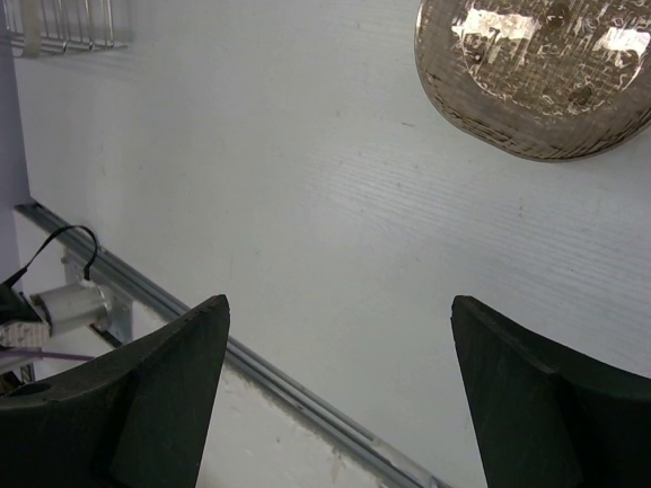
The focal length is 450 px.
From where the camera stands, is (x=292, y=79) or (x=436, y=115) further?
(x=292, y=79)

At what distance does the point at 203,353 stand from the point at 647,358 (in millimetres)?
256

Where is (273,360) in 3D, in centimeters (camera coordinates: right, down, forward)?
(-5.4, 12.1, 46.5)

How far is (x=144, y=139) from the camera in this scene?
52.1 centimetres

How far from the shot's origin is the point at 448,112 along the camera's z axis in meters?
0.261

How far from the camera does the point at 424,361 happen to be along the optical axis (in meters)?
0.346

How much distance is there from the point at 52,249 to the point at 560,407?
0.837m

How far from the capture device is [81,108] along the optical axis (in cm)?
60.0

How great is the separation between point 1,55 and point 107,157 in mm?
322

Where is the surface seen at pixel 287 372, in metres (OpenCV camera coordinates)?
(-0.039, 0.131, 0.456)

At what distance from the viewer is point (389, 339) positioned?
0.363m

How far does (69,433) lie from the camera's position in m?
0.065

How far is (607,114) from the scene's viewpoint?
0.711ft

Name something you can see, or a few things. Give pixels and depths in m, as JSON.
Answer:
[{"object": "rack", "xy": [62, 5], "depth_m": 0.563}]

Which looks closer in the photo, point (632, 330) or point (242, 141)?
point (632, 330)

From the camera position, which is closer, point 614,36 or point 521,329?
point 521,329

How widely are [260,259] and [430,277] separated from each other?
0.184 metres

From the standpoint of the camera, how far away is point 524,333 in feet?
0.343
